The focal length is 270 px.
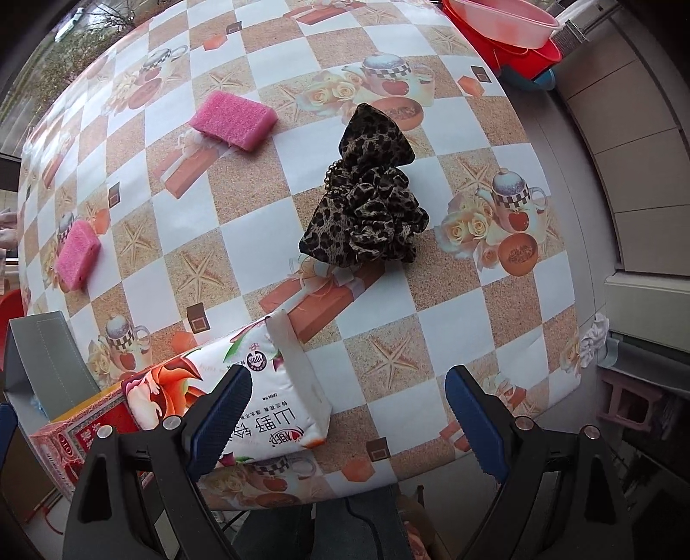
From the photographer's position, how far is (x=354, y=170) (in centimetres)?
17.6

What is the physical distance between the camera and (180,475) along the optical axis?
0.05 metres

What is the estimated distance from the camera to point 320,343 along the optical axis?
0.712 ft

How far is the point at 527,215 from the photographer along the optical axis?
0.21 meters

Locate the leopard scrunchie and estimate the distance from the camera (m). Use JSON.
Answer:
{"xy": [366, 211], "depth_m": 0.170}

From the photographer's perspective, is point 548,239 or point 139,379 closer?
point 139,379

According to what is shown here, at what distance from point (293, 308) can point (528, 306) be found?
225mm

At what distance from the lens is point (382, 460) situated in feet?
0.73

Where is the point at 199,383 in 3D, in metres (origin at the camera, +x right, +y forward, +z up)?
(-0.097, 0.149, -0.059)

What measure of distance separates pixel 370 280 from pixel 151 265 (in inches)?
8.09

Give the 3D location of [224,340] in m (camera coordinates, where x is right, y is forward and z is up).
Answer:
(-0.078, 0.153, -0.029)

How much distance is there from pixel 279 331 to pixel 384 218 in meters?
0.10

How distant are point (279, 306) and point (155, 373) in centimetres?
11.5

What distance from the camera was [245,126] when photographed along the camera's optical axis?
0.18 m

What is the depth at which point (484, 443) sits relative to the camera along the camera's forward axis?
0.07m

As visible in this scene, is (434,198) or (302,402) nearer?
(302,402)

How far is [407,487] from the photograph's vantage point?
0.86m

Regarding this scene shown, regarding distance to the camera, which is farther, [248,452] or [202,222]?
[202,222]
